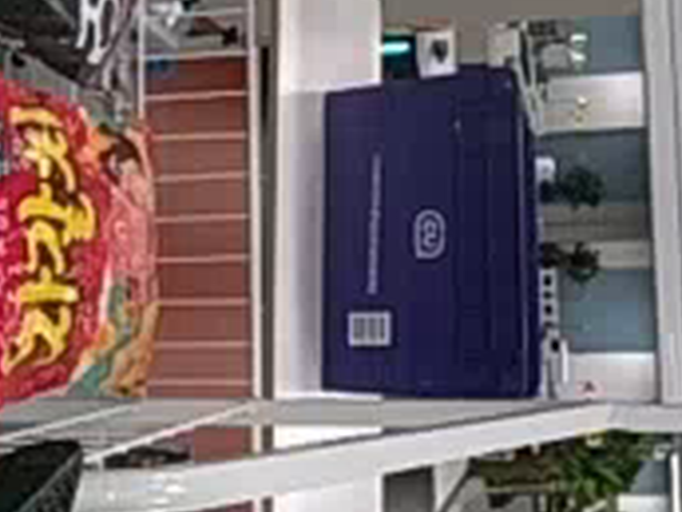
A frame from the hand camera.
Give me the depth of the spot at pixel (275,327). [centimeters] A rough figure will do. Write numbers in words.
One hundred twenty-seven centimetres
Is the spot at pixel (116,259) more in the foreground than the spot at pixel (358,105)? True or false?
True
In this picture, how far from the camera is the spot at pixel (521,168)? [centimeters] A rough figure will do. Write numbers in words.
One hundred thirty-two centimetres
